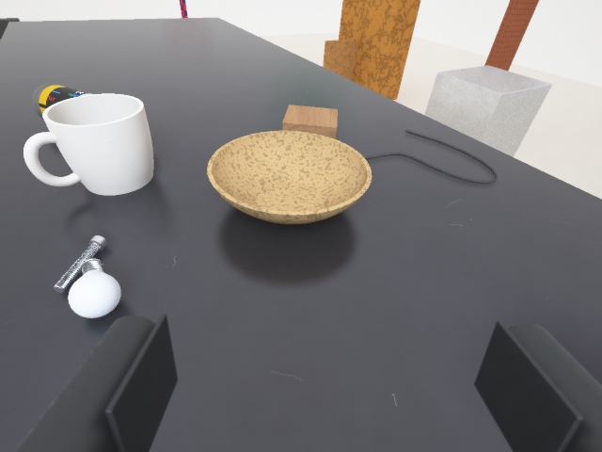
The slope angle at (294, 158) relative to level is 42 degrees.
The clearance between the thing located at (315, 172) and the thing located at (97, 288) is 10.3cm.
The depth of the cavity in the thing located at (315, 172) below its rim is 4.2cm.
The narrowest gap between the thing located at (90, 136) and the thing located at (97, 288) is 11.2cm.
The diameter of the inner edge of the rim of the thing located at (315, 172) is 15.4cm.
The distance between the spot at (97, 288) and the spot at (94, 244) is 7.4cm.
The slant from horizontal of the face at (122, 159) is 85 degrees.
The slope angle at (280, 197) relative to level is 0 degrees.
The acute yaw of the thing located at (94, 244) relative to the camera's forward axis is 3 degrees.
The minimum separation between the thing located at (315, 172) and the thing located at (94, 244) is 10.2cm.
